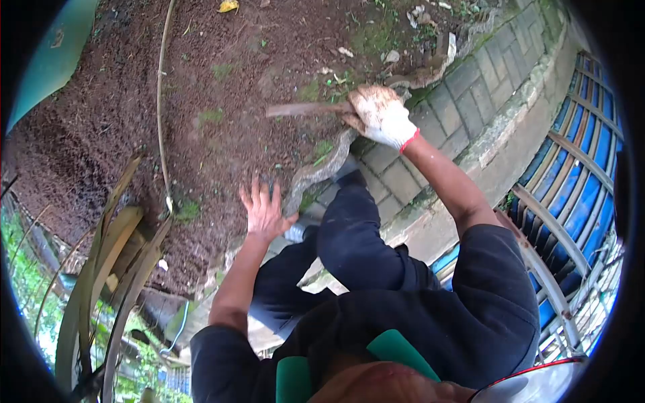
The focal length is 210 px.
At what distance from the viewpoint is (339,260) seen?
0.979ft

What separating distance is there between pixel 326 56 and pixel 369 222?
0.352 m

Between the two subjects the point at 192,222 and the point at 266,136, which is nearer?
the point at 266,136

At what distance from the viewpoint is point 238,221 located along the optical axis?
1.897 ft

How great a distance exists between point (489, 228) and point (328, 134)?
381mm

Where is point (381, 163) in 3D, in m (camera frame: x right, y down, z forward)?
(0.236, -0.122, 0.699)

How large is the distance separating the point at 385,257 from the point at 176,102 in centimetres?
54.3

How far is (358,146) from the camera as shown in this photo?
0.658m

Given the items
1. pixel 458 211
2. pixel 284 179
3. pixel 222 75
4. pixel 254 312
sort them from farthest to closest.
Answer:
pixel 284 179, pixel 254 312, pixel 222 75, pixel 458 211

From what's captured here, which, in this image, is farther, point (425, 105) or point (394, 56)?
point (425, 105)

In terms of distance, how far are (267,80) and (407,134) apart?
30.4 centimetres

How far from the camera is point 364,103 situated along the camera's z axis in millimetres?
331

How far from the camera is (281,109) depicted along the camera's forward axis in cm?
36.6

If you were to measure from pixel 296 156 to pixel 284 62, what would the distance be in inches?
8.96

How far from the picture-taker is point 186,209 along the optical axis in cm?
49.9

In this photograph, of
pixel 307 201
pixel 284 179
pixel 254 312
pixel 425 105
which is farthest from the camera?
pixel 307 201

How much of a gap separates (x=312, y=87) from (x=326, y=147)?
14.4 centimetres

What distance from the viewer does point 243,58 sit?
335 mm

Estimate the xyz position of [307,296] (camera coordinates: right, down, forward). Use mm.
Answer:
(-22, 268, 516)

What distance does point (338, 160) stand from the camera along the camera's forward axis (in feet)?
1.446

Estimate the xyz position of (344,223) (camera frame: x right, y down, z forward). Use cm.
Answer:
(4.6, 4.1, 31.7)

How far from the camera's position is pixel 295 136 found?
1.528 ft

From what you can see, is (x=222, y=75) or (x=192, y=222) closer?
(x=222, y=75)
